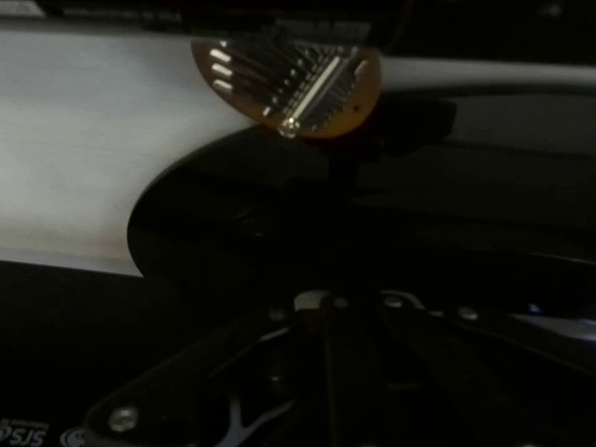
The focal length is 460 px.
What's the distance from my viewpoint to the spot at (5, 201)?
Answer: 24.2 centimetres.
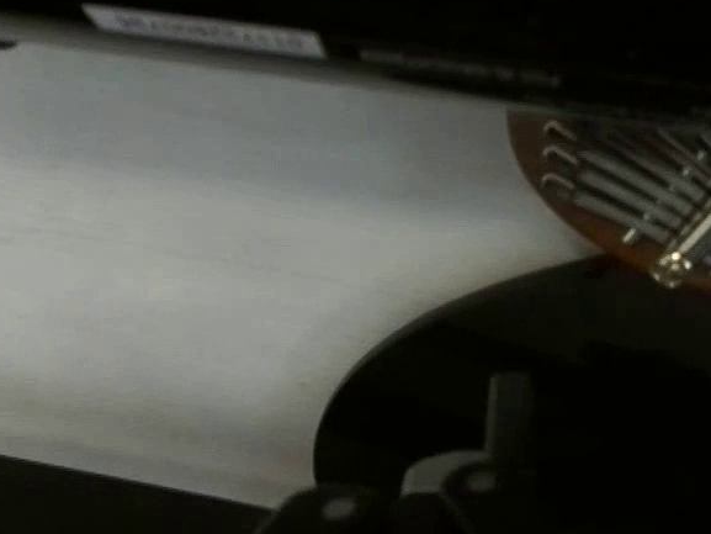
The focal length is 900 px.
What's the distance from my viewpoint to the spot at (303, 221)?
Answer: 23.0 centimetres.
